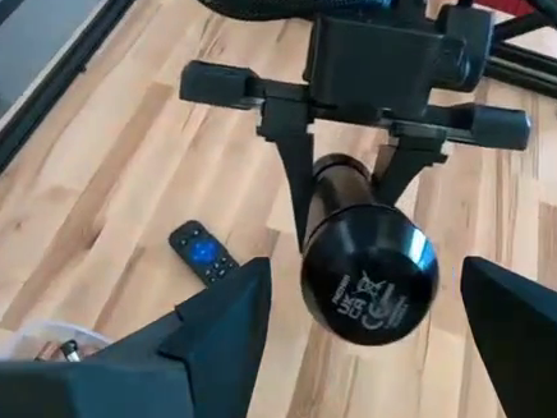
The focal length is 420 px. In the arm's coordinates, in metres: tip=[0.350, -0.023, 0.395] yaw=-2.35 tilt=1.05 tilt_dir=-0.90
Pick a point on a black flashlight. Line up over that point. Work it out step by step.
Black flashlight: pixel (362, 261)
Where the gripper would land: (355, 308)
Gap right in the image ≈ 0.000 m
Gap up in the image ≈ 0.010 m
Image right, in the arm's axes = (cos(yaw), sin(yaw)) = (cos(-2.35), sin(-2.35)) = (-0.703, -0.711)
Image up, in the arm's axes = (-sin(yaw), cos(yaw)) = (0.711, -0.703)
Move = gap right · image right + gap up · image up = 0.000 · (-0.703, -0.711) + 0.010 · (0.711, -0.703) = (0.007, -0.007) m
Goal = tip + move = (0.350, -0.023) + (0.007, -0.007) = (0.357, -0.030) m
Distance to move = √(0.007² + (-0.007)²) = 0.010 m
Already lined up (within 0.02 m)? 0.010 < 0.02, so yes
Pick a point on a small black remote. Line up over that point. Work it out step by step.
Small black remote: pixel (202, 251)
Where the gripper would land: (355, 308)
Gap right in the image ≈ -0.097 m
Gap up in the image ≈ 0.201 m
Image right, in the arm's axes = (cos(yaw), sin(yaw)) = (cos(-2.35), sin(-2.35)) = (-0.703, -0.711)
Image up, in the arm's axes = (-sin(yaw), cos(yaw)) = (0.711, -0.703)
Move = gap right · image right + gap up · image up = -0.097 · (-0.703, -0.711) + 0.201 · (0.711, -0.703) = (0.211, -0.072) m
Goal = tip + move = (0.350, -0.023) + (0.211, -0.072) = (0.561, -0.095) m
Distance to move = √(0.211² + (-0.072)²) = 0.223 m
Already lined up (within 0.02 m)? 0.223 ≥ 0.02, so no
